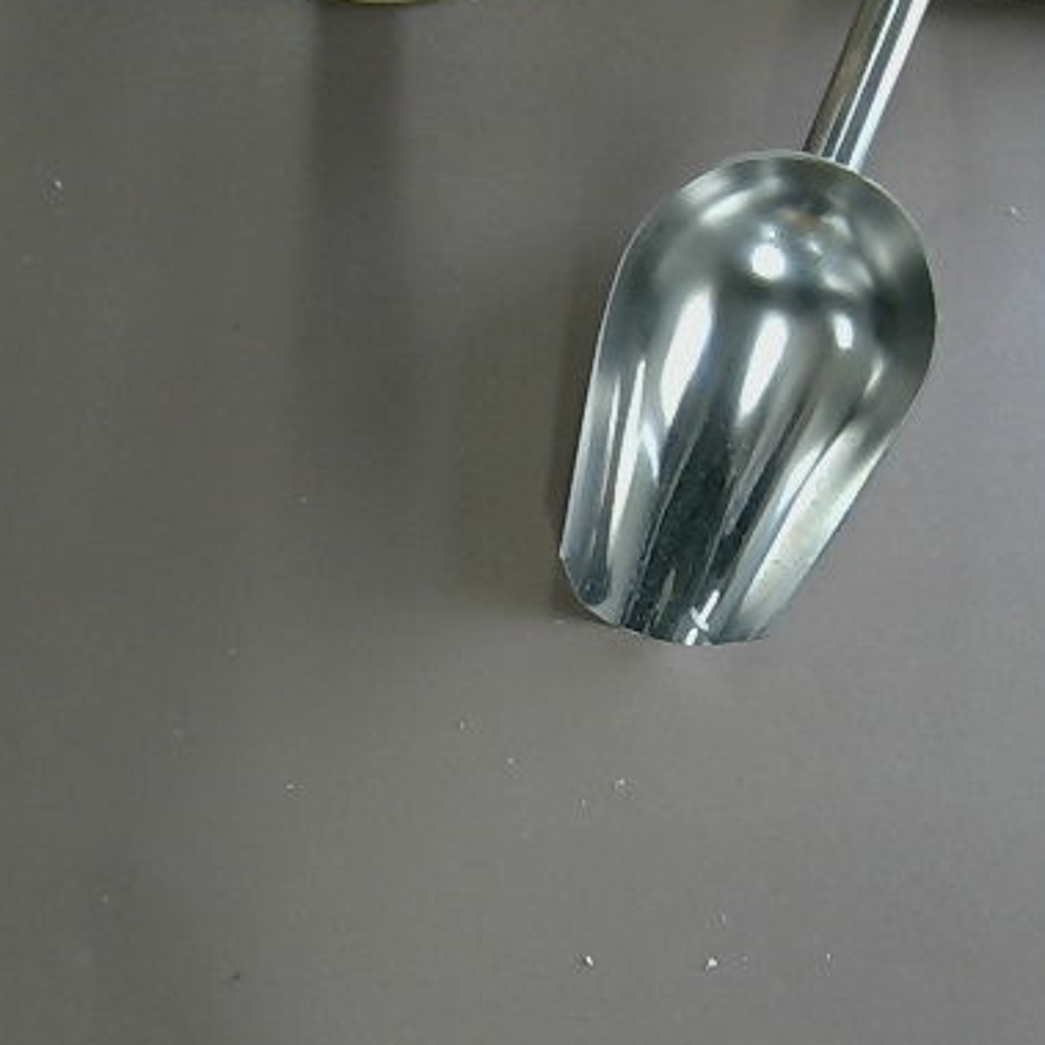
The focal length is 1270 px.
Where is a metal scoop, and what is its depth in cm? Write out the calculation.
Pixel: (765, 337)
Edge pixels: (637, 232), (931, 291)
Span in pixels = √((931 − 637)² + (291 − 232)²) = 300 px
Actual span ≈ 8.8 cm
Depth = focal length × actual span ÷ span in pixels = 1270 × 8.8 ÷ 300 = 37.3 cm
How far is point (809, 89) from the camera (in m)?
0.41
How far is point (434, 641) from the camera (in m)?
0.39
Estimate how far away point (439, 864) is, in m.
0.39
